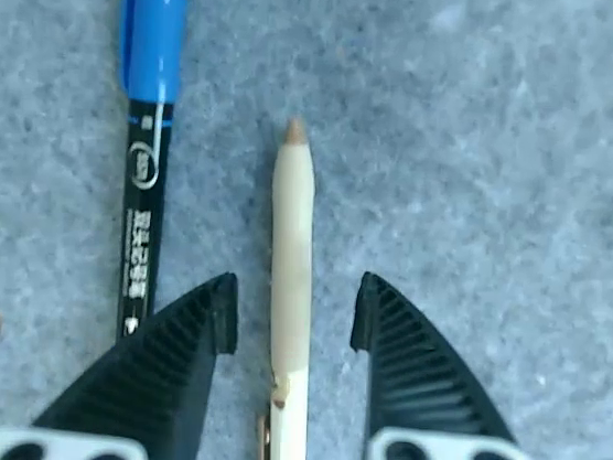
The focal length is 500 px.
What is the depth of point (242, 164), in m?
0.132
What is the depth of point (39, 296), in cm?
14.2
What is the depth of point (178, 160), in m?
0.132
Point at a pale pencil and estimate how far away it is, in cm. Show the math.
Location: (291, 207)
Edges: (270, 288), (311, 289)
Apparent span = √((311 − 270)² + (289 − 288)²) = 41 px
Actual span ≈ 1.1 cm
Depth = focal length × actual span / apparent span = 500 × 1.1 / 41 = 13.4 cm
